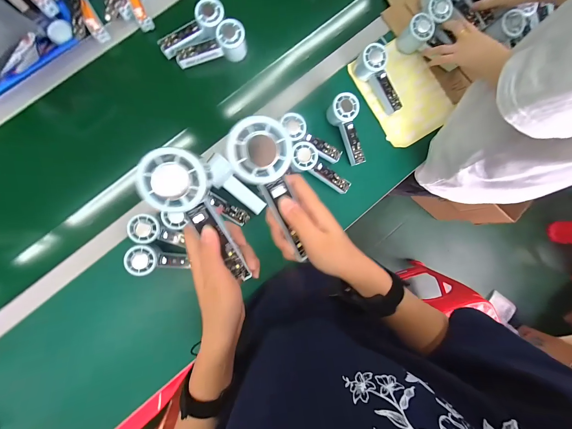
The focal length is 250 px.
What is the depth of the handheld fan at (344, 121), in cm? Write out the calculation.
Opposite edges: (343, 92), (351, 166)
Physical span ≈ 16.0 cm
Span in the image = √((351 - 343)² + (166 - 92)²) = 74 px
Distance from the camera = focal length · physical span / span in the image = 250 · 16.0 / 74 = 54.1 cm
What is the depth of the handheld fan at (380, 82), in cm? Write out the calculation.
Opposite edges: (369, 43), (390, 115)
Physical span ≈ 16.4 cm
Span in the image = √((390 - 369)² + (115 - 43)²) = 75 px
Distance from the camera = focal length · physical span / span in the image = 250 · 16.4 / 75 = 54.7 cm
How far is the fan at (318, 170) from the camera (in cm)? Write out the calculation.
Opposite edges: (294, 144), (344, 193)
Physical span ≈ 14.9 cm
Span in the image = √((344 - 294)² + (193 - 144)²) = 70 px
Distance from the camera = focal length · physical span / span in the image = 250 · 14.9 / 70 = 53.2 cm
